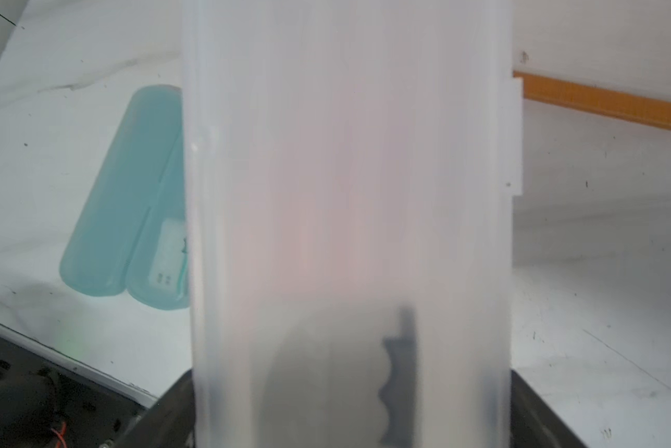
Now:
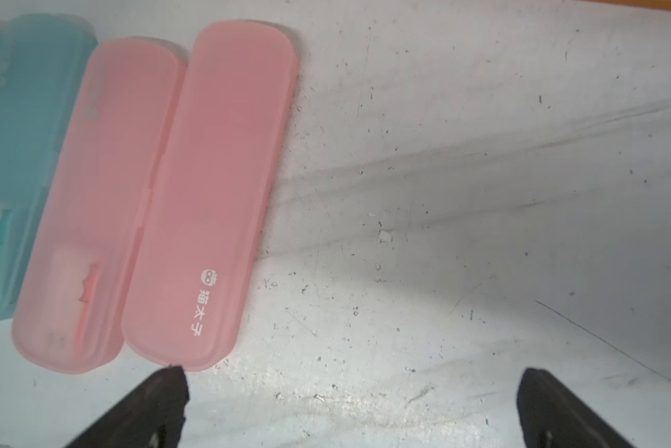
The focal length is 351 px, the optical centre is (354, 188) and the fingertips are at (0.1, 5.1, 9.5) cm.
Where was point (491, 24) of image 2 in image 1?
[551, 128]
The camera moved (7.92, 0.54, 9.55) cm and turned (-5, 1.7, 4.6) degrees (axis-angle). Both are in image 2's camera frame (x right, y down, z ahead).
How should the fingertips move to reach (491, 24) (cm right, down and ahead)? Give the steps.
In image 1: (551, 128)
Lens distortion: small, but non-square pixels can throw off triangulation
Depth by eye ≈ 23.3 cm
Right of the camera ≈ 9.1 cm
Down from the camera ≈ -10.2 cm
Offset = (right, down, depth) - fingertips = (9.1, -10.2, 23.3) - (0.1, 5.1, 9.5) = (9.0, -15.3, 13.8) cm
Between the fingers? no
